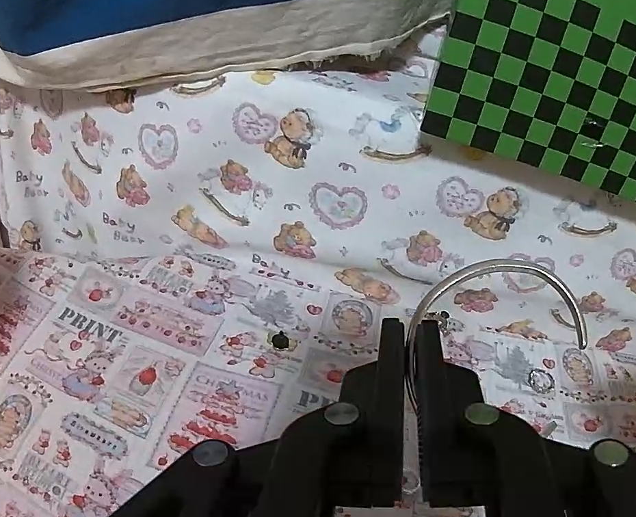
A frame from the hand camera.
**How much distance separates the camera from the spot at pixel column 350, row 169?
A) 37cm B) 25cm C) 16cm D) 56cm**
B

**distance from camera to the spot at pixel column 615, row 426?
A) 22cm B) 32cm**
A

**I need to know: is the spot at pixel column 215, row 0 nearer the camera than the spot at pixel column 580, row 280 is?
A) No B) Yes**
B

